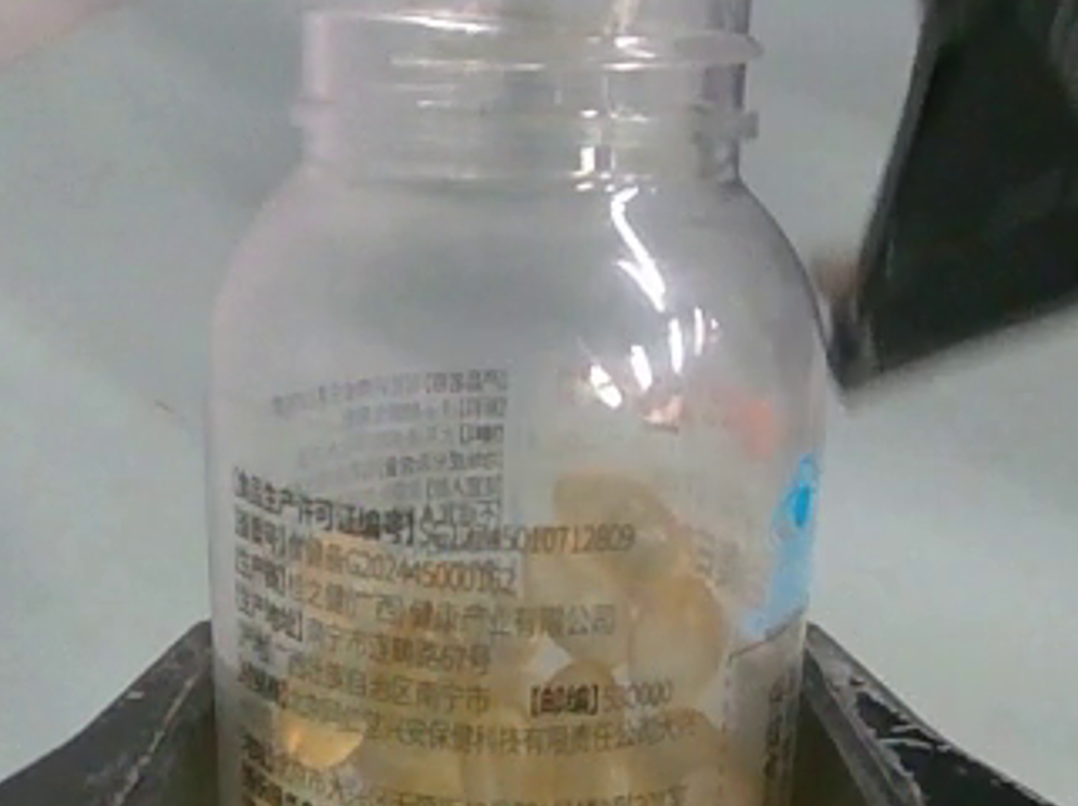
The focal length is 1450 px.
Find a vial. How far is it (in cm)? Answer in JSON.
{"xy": [515, 421], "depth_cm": 9.9}
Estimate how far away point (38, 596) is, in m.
0.470
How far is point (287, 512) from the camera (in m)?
0.105
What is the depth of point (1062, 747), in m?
0.423
